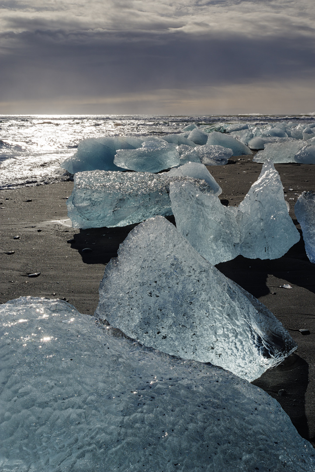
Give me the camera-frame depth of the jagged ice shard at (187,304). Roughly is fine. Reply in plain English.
It's 2.1 meters away.
